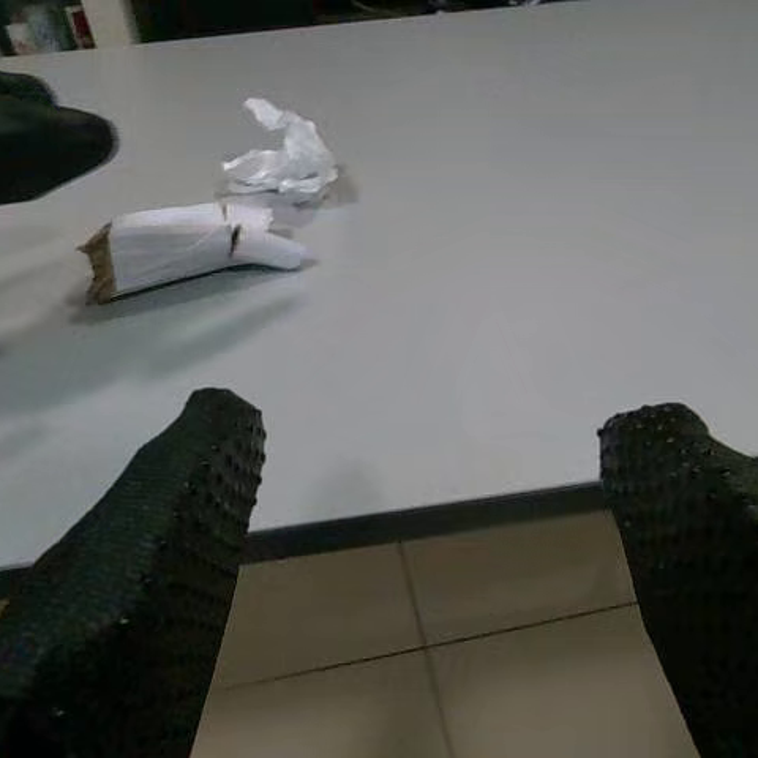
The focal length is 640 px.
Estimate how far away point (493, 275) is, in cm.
27.5
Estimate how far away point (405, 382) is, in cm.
22.6
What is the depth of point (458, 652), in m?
0.82
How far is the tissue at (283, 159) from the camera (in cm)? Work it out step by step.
Actual span ≈ 4.4 cm
Endpoints: (272, 192), (299, 116)
Span in the image = √((299 − 272)² + (192 − 116)²) = 81 px
Depth = focal length × actual span / span in the image = 640 × 4.4 / 81 = 34.8 cm
